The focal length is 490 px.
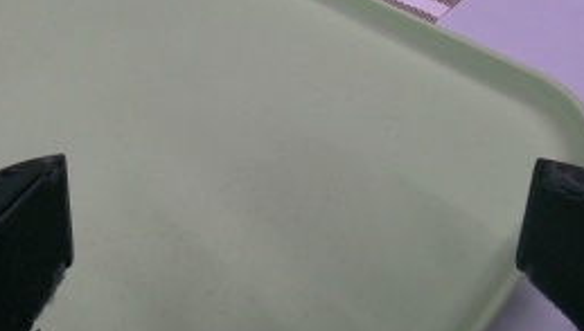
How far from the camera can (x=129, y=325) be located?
0.135 metres

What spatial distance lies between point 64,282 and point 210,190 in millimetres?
53

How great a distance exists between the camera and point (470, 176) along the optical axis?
170 millimetres

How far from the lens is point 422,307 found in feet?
0.465

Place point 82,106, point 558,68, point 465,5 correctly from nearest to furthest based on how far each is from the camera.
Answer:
point 82,106 → point 558,68 → point 465,5

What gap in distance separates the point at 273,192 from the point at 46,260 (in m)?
0.096

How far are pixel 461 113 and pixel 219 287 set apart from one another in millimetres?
109

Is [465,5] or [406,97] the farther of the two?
[465,5]

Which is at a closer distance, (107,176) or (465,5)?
(107,176)

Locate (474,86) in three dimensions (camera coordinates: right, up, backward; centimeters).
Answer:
(7.0, 3.1, -19.6)

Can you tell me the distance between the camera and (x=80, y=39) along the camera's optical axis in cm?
21.6

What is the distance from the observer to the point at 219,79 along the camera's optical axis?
199 millimetres

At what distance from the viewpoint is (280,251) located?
15.1 cm

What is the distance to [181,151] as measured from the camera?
175 mm

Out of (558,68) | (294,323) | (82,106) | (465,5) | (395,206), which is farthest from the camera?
(465,5)

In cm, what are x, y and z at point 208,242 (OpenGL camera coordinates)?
(-2.6, -2.4, -15.2)

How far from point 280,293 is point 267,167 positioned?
0.046m

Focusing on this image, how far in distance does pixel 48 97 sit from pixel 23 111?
0.011 m

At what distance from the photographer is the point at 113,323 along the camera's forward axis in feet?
0.445

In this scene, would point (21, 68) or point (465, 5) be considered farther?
point (465, 5)

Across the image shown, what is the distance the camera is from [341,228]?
0.514 feet

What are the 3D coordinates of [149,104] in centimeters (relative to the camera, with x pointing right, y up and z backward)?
(-5.6, 2.4, -18.9)

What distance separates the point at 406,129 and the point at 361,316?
73mm
